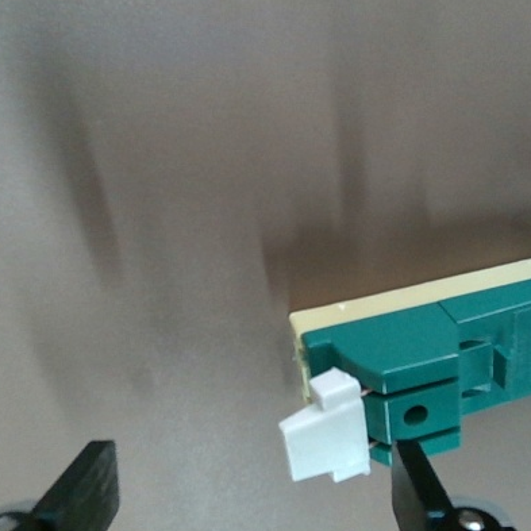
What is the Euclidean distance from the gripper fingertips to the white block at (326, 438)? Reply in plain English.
2.4 cm from the fingertips.
